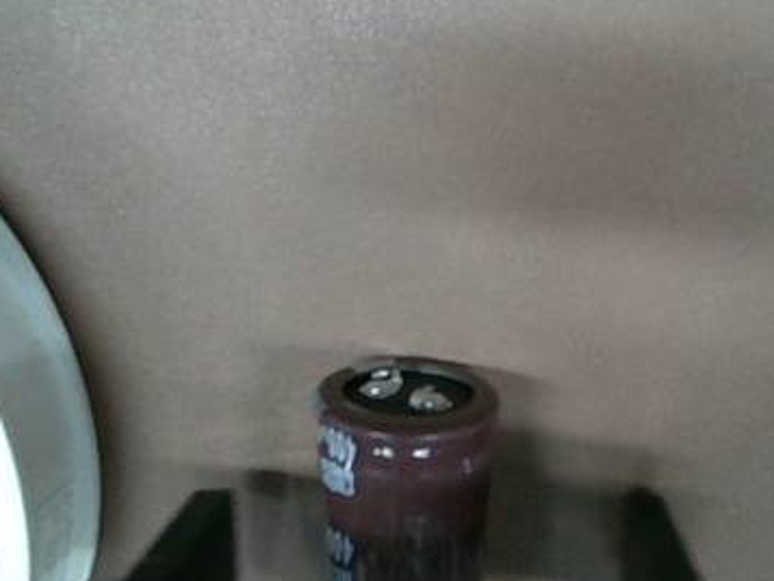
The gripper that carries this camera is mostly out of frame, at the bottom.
I need to know whether the upright electrolytic capacitor at (404,543) is less than 2.4 inches from the hand's fingertips. -> yes
